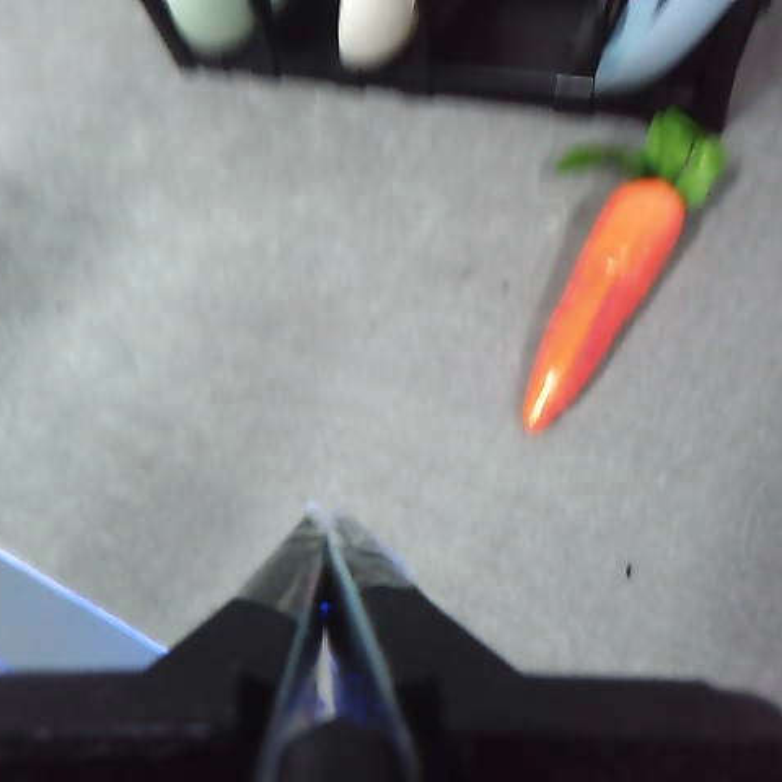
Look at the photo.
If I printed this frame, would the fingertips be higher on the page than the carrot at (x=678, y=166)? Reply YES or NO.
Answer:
NO
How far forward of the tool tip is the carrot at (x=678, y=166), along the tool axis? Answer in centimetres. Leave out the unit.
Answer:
28.1
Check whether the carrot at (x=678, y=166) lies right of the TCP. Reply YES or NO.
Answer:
YES
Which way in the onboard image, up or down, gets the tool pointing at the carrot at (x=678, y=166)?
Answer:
up
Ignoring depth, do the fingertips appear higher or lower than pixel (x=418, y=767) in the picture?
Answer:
higher
